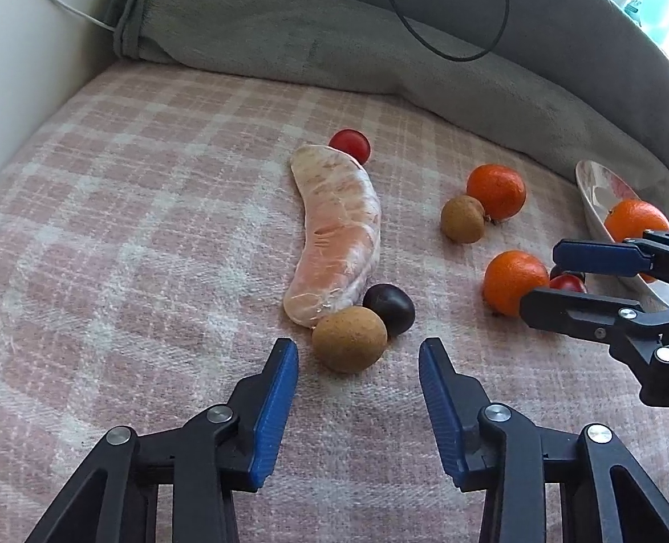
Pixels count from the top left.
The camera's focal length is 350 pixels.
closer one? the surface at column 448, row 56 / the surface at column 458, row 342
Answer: surface at column 458, row 342
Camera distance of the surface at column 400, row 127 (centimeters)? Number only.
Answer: 25.0
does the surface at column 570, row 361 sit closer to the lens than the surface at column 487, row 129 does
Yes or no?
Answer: Yes
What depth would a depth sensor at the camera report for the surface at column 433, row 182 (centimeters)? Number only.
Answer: 22.3
